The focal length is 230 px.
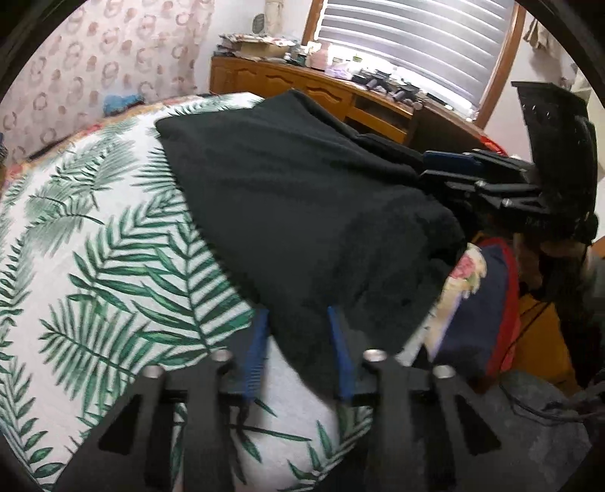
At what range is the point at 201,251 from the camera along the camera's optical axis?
0.152 meters

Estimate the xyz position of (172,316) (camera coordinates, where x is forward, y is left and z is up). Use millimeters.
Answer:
(120, 76, -39)

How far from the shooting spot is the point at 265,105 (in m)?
0.297

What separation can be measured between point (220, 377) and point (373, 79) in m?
1.472

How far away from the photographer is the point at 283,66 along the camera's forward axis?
120.0cm

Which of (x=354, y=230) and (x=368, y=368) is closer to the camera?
(x=368, y=368)

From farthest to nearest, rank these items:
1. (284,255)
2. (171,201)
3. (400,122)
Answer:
(400,122) → (171,201) → (284,255)

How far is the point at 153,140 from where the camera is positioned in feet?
0.774

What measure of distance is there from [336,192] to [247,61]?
1836 mm

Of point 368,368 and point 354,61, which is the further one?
point 354,61

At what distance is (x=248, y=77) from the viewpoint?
1.380 m

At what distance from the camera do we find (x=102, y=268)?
0.123m

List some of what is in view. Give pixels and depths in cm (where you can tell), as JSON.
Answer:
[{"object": "black garment", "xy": [303, 204], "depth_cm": 18.1}, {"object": "leaf-print bed cover", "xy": [95, 265]}]

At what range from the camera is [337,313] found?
0.362ft

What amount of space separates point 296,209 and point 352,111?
1.211 metres

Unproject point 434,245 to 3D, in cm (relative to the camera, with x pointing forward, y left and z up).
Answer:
(18.1, -11.9, 0.6)

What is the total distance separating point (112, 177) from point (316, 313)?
24.7 centimetres

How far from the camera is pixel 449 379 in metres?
0.060
